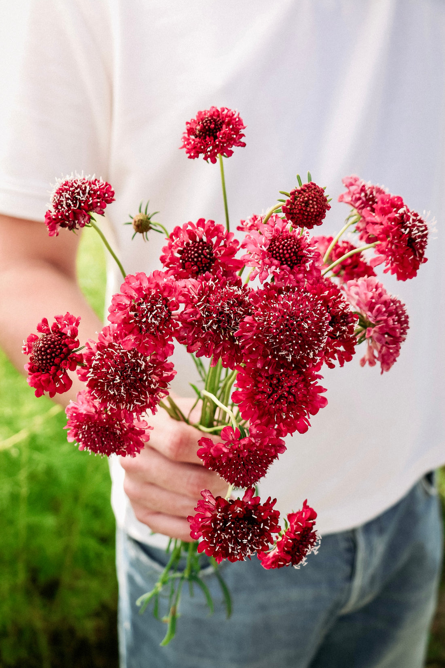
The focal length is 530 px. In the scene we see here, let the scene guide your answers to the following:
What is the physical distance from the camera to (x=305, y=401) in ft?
1.20

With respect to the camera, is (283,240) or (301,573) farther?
(301,573)

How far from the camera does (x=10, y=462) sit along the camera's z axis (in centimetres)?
157

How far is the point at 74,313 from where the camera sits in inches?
26.2

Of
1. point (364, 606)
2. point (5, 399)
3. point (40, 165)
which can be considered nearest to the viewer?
point (40, 165)

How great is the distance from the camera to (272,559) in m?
0.41

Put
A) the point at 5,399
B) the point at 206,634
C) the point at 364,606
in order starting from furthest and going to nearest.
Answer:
the point at 5,399, the point at 364,606, the point at 206,634

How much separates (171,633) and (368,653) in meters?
0.67

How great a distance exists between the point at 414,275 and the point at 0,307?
0.50 metres

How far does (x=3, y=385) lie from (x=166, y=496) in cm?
108

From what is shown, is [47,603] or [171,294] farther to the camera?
[47,603]

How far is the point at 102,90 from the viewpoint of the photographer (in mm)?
694

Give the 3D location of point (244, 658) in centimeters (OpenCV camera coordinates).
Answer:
(4, 56, 92)

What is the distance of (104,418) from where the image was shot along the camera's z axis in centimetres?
40

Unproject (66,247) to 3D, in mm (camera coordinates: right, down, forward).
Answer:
(-225, -124, 767)

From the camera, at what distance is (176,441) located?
0.53m

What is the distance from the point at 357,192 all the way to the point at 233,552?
0.30 m

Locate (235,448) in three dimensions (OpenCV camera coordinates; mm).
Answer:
(10, 85, 398)

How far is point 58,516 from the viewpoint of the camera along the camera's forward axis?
65.2 inches

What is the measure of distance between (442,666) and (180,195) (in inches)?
79.4

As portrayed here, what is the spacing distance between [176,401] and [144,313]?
0.23m

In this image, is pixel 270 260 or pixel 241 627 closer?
pixel 270 260

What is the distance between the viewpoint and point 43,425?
4.98ft
